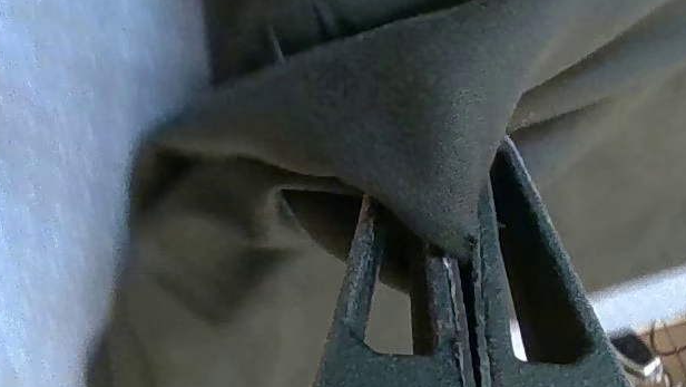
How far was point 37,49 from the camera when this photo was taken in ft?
0.546

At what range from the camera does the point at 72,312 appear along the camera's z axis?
204mm

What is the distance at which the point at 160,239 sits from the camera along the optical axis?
0.612 ft

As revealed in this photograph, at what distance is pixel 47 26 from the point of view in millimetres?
165

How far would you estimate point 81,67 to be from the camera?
0.565 ft

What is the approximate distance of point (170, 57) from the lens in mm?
180

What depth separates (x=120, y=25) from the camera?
0.172 metres

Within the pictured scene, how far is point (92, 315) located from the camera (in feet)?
0.678

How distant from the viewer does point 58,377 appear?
0.218 meters
